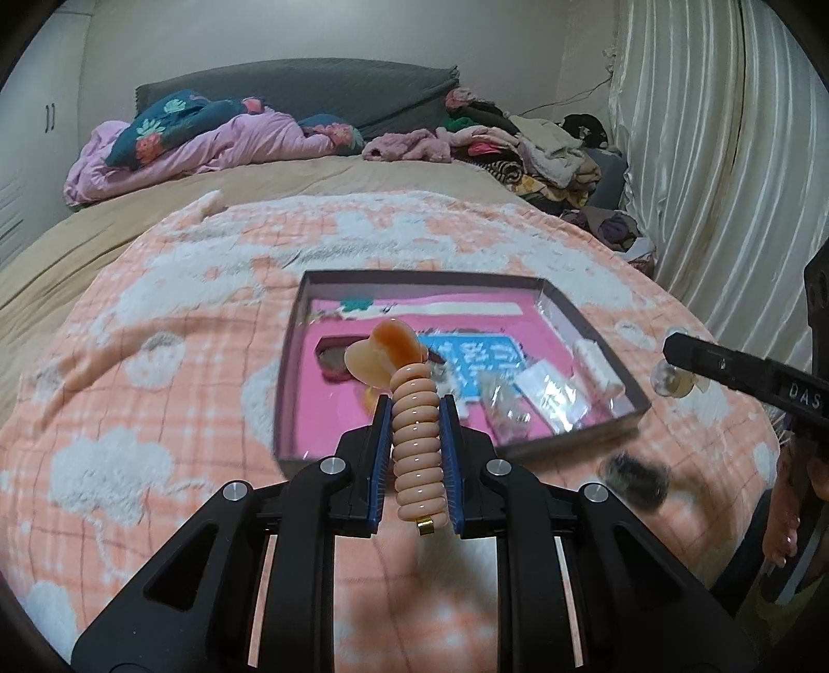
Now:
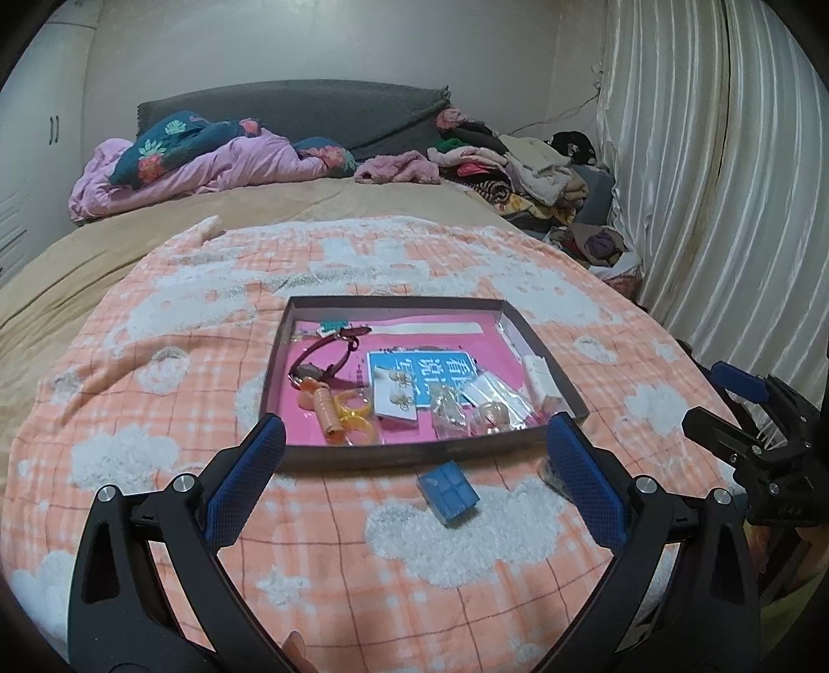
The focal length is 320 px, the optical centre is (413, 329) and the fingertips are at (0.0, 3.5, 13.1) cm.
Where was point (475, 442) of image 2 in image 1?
[543, 441]
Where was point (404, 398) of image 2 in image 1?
[449, 391]
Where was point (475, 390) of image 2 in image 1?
[530, 379]
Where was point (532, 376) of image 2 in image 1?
[589, 362]
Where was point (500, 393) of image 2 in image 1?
[556, 382]
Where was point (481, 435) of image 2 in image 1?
[550, 433]
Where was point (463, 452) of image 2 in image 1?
[528, 453]
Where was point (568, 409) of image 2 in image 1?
[626, 400]
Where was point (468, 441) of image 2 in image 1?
[535, 441]
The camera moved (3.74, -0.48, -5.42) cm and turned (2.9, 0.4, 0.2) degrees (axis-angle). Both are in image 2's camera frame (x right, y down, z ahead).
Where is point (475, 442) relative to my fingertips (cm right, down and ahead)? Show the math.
Match in image 1: (543, 441)
Lens distortion: too large to triangulate
Depth by eye ~ 24.6 cm
Right of the camera ~ 5.0 cm
Down from the camera ~ 9.2 cm
From the fingertips = (right, down, depth) - fingertips = (5.0, 9.2, 24.6) - (0.0, 3.5, 13.1) = (5.0, 5.7, 11.5) cm
If I closed now, would that point be between the fingertips? no
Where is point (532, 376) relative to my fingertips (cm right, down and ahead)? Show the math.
Match in image 1: (589, 362)
Lens distortion: too large to triangulate
Depth by eye ~ 31.8 cm
Right of the camera ~ 12.5 cm
Down from the camera ~ 4.9 cm
From the fingertips = (right, down, depth) - fingertips = (12.5, 4.9, 31.8) - (0.0, 3.5, 13.1) = (12.5, 1.4, 18.7) cm
If I closed now, would that point be between the fingertips? no
